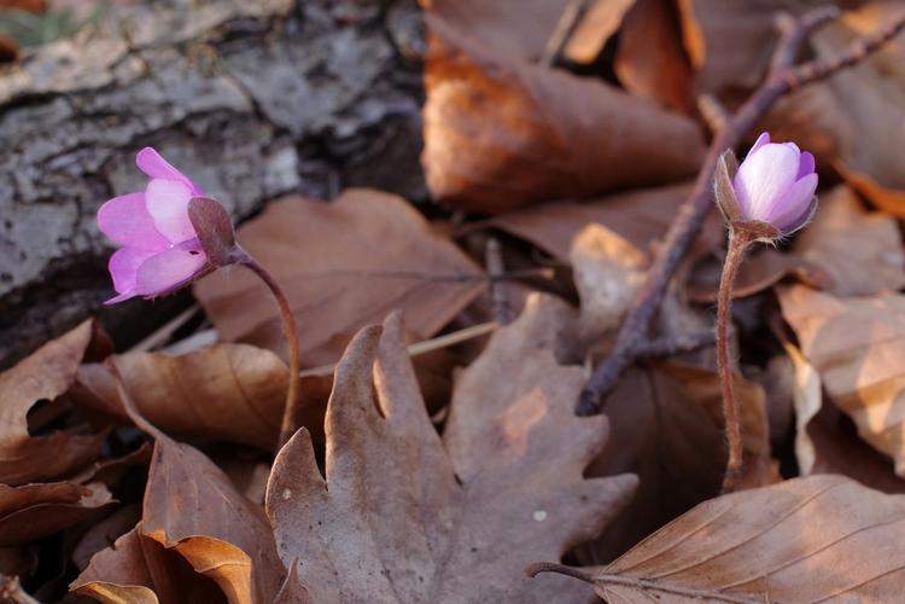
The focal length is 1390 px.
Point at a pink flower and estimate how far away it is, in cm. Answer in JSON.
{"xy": [153, 233], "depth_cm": 22.8}
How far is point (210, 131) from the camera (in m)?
0.31
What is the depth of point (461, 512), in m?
0.24
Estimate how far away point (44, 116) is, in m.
0.30
